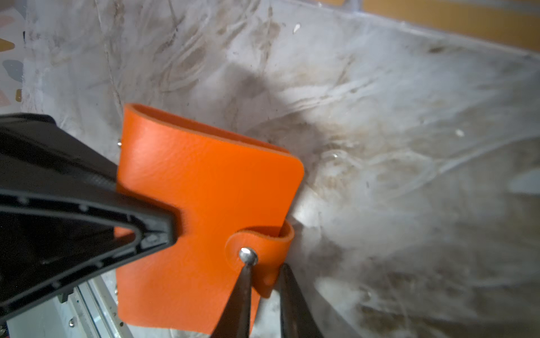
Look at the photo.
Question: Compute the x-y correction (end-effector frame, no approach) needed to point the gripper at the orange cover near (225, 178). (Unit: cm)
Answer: Go 1.6cm left and 4.9cm up.

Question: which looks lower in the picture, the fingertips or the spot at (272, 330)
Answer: The spot at (272, 330) is lower in the picture.

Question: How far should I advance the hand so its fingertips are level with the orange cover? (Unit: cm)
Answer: Approximately 0.6cm.

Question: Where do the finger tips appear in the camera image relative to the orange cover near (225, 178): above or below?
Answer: The finger tips appear below the orange cover near (225, 178) in the camera image.

